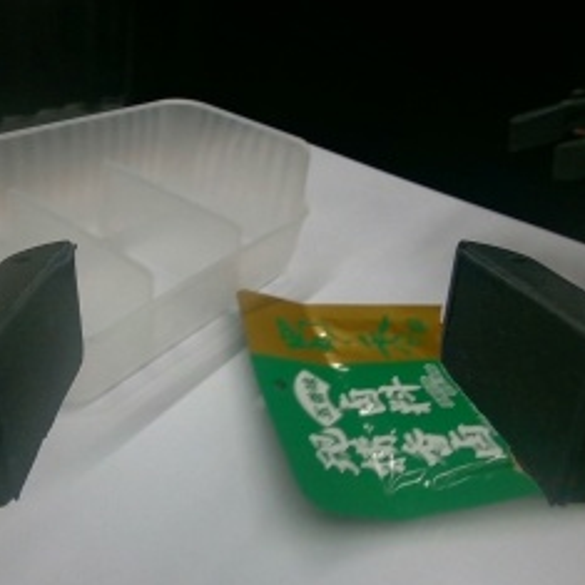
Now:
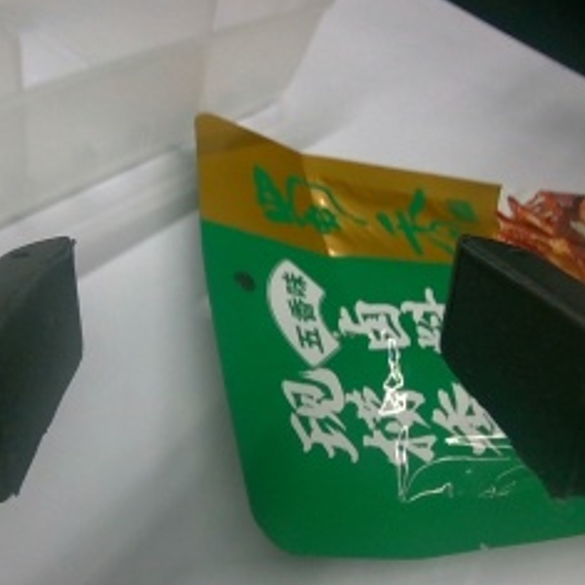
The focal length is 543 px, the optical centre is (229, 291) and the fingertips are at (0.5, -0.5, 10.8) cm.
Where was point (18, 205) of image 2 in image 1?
[145, 358]
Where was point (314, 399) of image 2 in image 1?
[330, 443]
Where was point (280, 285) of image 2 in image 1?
[301, 385]
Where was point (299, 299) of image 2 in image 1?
[314, 392]
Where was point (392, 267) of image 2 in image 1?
[370, 367]
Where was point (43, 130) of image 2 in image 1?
[161, 317]
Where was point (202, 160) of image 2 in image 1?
[245, 318]
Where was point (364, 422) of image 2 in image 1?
[361, 454]
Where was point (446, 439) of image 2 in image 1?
[412, 459]
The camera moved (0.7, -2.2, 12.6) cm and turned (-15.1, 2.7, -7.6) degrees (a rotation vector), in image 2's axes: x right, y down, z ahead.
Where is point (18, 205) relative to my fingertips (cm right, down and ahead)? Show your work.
In image 1: (145, 358)
Lens distortion: small
Without the rotation = (145, 358) rotated by (15.1, -2.7, 7.6) degrees = (119, 201)
Shift in x = 119 - 18 = 101 px
Pixels from centre = 119 - 229 = -110 px
Depth = (focal length * move right - pixels from centre * move ahead) / shift = (543 * 0.7 - (-110) * 12.6) / 101 = (380.1 - (-1386)) / 101 = 1766.1 / 101 = 17.5 cm
Right of the camera = (x - centre x) * depth / focal length = (18 - 229) * 17.5 / 543 = -6.8 cm
Down from the camera = (y - centre y) * depth / focal length = (205 - 291) * 17.5 / 543 = -2.8 cm
Offset = (right, down, depth) - fingertips = (-6.8, -2.8, 17.5) - (0.5, -0.5, 10.8) = (-7.3, -2.3, 6.7) cm
If I closed now, would that point be between the fingertips? no
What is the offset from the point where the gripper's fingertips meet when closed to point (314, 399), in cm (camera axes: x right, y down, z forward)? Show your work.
In image 1: (330, 443)
Lens distortion: small
Without the rotation = (330, 443) rotated by (15.1, -2.7, 7.6) degrees = (290, 306)
Shift in y = 306 - 399 = -93 px
Pixels from centre = 306 - 291 = 15 px
Depth = (focal length * move down - pixels from centre * move ahead) / shift = (543 * (-2.2) - 15 * 12.6) / (-93) = (-1194.6 - 189) / (-93) = -1383.6 / (-93) = 14.9 cm
Right of the camera = (x - centre x) * depth / focal length = (314 - 229) * 14.9 / 543 = 2.3 cm
Down from the camera = (y - centre y) * depth / focal length = (399 - 291) * 14.9 / 543 = 3.0 cm
Offset = (right, down, depth) - fingertips = (2.3, 3.0, 14.9) - (0.5, -0.5, 10.8) = (1.8, 3.5, 4.1) cm
If I closed now, would that point be between the fingertips? no
